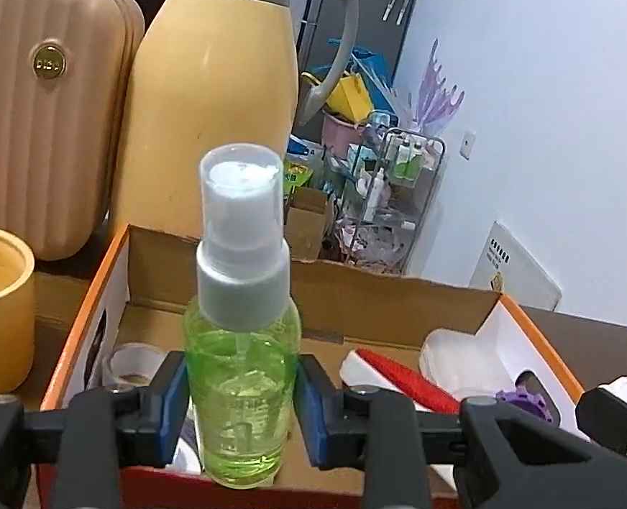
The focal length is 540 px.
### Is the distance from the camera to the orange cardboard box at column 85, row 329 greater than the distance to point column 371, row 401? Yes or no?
Yes.

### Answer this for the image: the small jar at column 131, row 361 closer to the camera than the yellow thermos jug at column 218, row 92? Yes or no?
Yes.

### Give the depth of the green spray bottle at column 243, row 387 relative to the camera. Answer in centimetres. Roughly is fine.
12 centimetres.

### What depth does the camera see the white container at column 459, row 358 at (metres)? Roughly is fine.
0.40 metres.

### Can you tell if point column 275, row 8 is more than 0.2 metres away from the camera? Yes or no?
Yes.

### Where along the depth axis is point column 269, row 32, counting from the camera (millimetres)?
375 millimetres.

